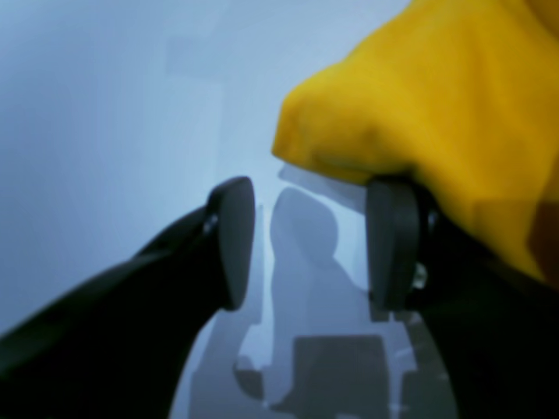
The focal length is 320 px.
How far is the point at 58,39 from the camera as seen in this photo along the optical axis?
158 mm

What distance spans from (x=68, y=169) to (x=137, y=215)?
0.132ft

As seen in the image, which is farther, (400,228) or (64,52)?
(64,52)

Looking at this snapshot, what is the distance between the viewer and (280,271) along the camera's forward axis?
0.439 feet

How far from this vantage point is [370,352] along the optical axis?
12.2cm

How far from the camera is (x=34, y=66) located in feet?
0.53

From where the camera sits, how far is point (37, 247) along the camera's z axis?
15.9cm

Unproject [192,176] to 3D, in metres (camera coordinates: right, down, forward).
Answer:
(-0.036, -0.014, 0.141)

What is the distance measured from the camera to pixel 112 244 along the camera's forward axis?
148 millimetres

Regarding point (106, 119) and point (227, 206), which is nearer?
point (227, 206)

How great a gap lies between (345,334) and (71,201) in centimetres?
13.3

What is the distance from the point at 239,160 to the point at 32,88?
106mm

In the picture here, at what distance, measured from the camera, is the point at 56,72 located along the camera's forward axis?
157 mm

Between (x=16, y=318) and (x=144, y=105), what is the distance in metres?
0.12

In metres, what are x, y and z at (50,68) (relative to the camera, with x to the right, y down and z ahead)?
(-0.104, -0.065, 0.158)

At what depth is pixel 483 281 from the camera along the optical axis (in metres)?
0.06

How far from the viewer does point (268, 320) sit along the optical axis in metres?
0.14

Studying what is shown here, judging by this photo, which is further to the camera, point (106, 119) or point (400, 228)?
point (106, 119)

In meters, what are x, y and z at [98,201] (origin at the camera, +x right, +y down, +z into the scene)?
(-0.078, -0.004, 0.149)

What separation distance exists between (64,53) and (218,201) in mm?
124
